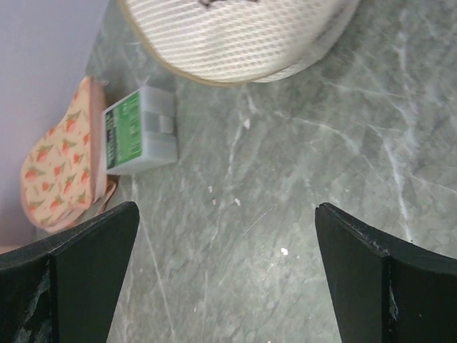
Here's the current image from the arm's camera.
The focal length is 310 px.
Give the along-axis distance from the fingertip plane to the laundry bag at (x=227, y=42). 11.4 centimetres
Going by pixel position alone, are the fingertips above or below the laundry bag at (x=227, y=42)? below
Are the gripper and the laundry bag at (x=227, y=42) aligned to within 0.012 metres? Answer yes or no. no
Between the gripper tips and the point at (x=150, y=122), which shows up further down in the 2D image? the gripper tips
